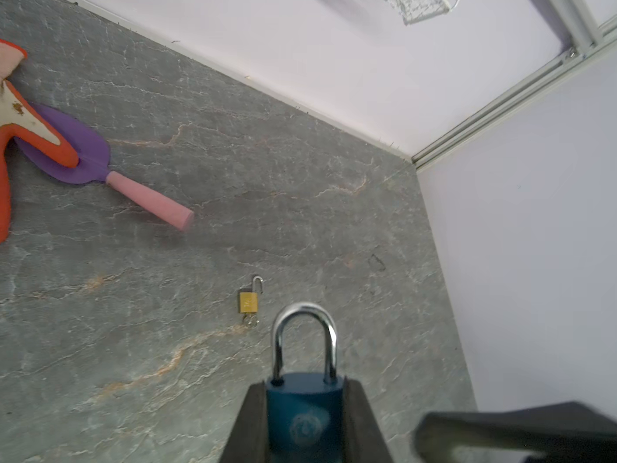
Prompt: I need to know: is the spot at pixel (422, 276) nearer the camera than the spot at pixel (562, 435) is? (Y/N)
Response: N

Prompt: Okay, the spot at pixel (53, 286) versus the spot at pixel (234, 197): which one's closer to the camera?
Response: The spot at pixel (53, 286)

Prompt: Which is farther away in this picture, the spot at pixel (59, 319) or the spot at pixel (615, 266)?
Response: The spot at pixel (615, 266)

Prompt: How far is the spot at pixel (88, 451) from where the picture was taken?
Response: 25.6 cm

